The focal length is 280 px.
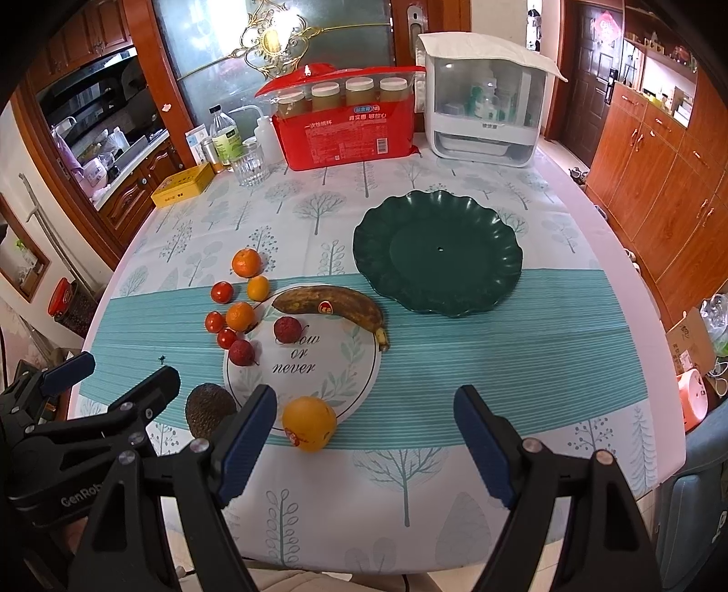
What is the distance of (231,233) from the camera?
0.470 metres

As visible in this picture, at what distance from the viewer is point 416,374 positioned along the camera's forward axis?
0.302 m

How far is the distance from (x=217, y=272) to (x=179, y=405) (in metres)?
0.226

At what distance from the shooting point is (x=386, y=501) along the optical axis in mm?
232

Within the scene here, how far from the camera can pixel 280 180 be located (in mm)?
554

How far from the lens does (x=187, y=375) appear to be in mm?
323

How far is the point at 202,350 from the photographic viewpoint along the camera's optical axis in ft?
1.126

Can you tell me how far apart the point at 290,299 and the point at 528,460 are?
0.313m

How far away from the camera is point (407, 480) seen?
0.793 ft

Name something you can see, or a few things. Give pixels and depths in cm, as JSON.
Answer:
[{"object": "green plate", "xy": [437, 256], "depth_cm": 37.8}, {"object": "orange", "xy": [310, 424], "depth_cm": 23.8}]

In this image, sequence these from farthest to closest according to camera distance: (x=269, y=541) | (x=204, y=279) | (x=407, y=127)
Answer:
(x=407, y=127) → (x=204, y=279) → (x=269, y=541)

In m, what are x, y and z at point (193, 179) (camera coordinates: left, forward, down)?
(0.440, 0.555, -0.343)

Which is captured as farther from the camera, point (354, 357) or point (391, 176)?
point (391, 176)

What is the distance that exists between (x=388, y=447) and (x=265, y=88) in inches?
25.03

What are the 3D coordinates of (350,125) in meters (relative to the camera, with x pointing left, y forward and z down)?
(0.030, 0.468, -0.378)

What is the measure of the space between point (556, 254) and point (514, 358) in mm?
217

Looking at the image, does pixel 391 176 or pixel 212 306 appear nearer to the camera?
pixel 212 306

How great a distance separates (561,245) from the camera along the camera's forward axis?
38.0 centimetres
